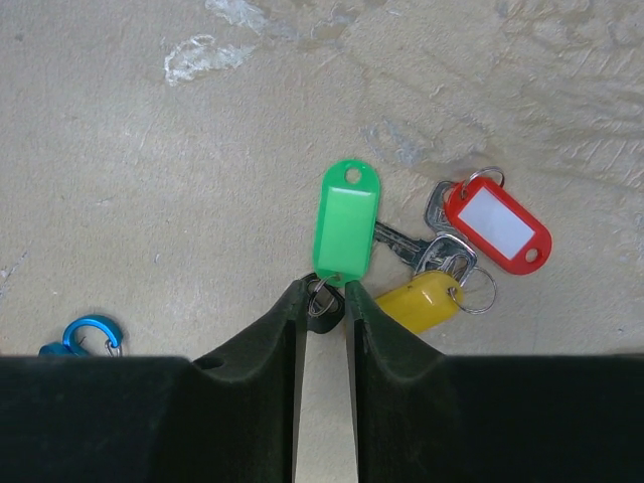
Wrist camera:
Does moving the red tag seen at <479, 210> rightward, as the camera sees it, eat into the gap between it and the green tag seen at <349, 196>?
No

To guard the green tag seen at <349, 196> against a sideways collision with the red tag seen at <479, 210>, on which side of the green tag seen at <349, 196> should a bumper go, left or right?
Right

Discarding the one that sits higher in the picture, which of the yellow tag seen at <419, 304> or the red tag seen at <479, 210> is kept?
The yellow tag

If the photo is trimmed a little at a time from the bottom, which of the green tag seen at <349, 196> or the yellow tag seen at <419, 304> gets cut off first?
The yellow tag

